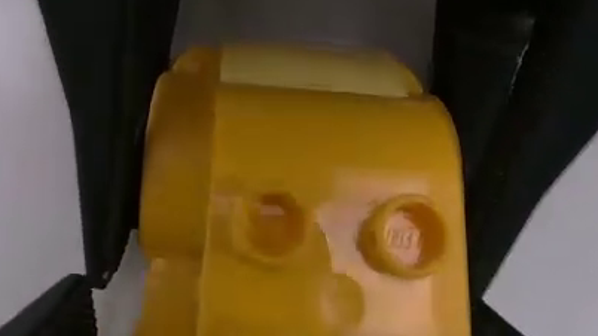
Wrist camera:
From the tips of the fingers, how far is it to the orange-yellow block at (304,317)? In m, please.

0.027

